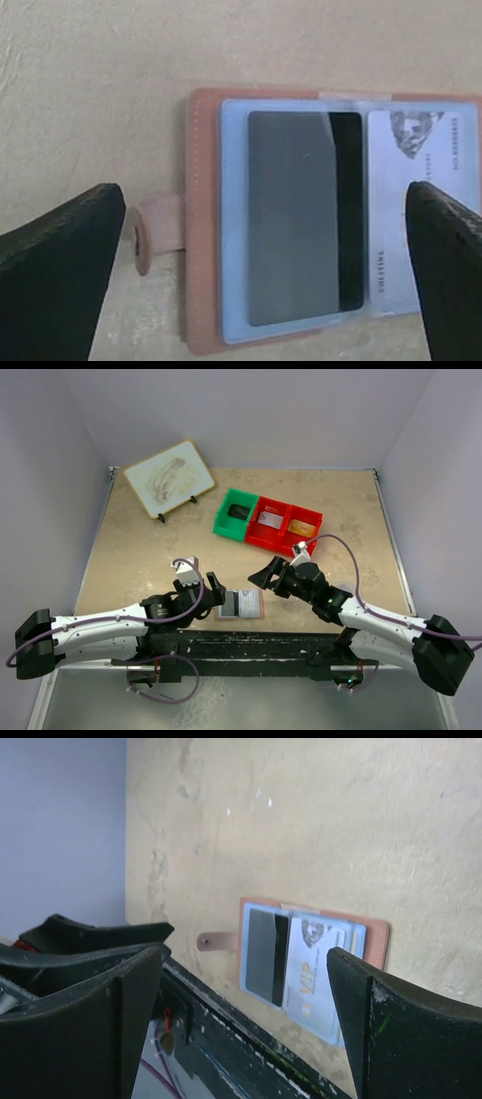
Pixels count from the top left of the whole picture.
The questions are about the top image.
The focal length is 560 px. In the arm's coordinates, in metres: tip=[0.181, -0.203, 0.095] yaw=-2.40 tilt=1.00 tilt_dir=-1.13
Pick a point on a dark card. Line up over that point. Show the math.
Dark card: pixel (303, 215)
Spot straight below the gripper: (189, 184)
Offset right in the picture ≈ 0.047 m
Offset up in the picture ≈ -0.013 m
Picture right, in the arm's axes = (cos(yaw), sin(yaw)) = (cos(-2.40), sin(-2.40)) = (-0.737, -0.675)
Picture up, in the arm's axes = (-sin(yaw), cos(yaw)) = (0.675, -0.737)
Move = offset right × picture right + offset up × picture up = 0.047 × (-0.737, -0.675) + (-0.013) × (0.675, -0.737) = (-0.043, -0.022) m
New position = tip + move = (0.181, -0.203) + (-0.043, -0.022) = (0.138, -0.225) m
Distance to move = √((-0.043)² + (-0.022)²) = 0.048 m
Lined up to begin with (within 0.02 m)? 0.048 ≥ 0.02, so no
